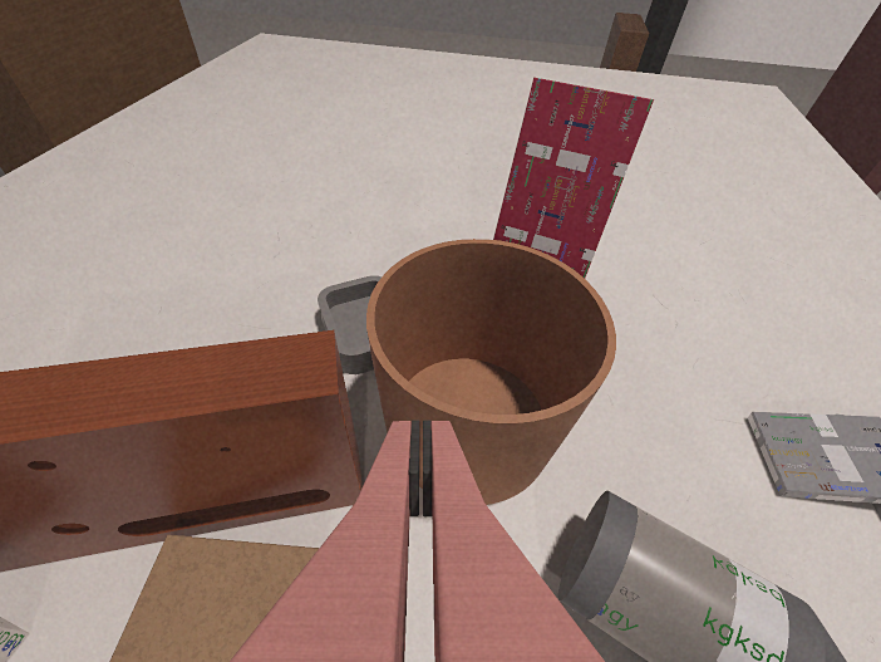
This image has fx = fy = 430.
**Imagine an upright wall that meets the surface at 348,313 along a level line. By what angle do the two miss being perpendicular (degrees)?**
0

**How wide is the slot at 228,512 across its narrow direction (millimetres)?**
24

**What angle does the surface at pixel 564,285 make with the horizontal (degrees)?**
88

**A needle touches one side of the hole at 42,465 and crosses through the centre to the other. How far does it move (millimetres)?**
9

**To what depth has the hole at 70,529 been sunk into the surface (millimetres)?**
3

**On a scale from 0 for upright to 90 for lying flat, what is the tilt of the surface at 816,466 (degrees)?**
81

